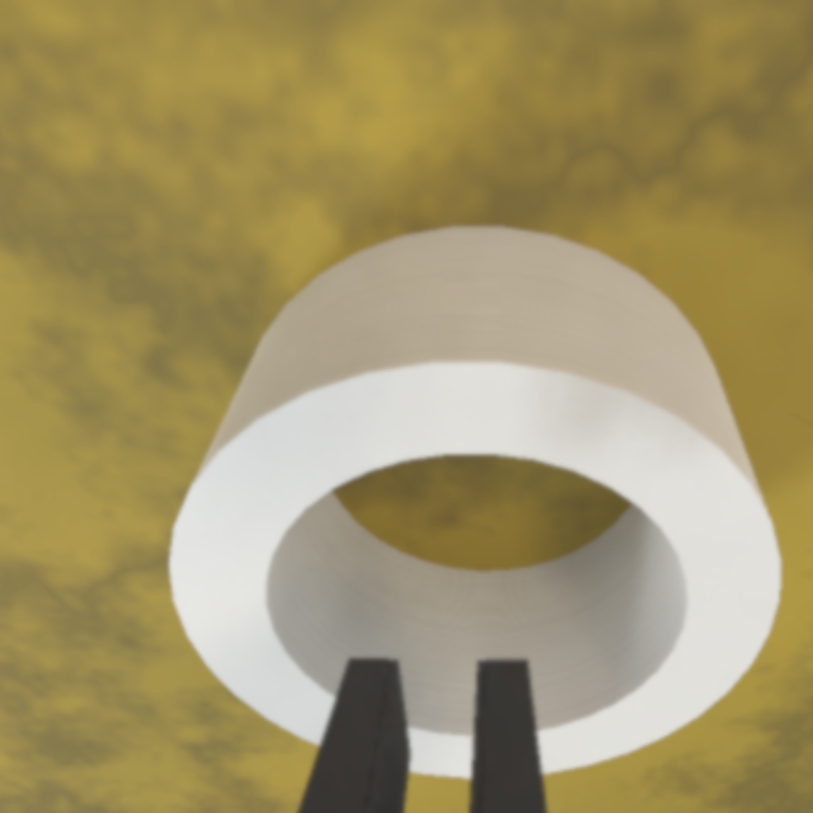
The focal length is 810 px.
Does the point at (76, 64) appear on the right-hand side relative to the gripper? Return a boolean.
false
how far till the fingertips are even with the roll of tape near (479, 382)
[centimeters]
approximately 3.4 cm
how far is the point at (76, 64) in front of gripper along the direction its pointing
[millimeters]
approximately 80 mm
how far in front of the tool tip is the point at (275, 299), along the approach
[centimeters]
approximately 8.2 cm
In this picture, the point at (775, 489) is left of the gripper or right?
right
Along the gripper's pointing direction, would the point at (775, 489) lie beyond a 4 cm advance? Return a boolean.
true
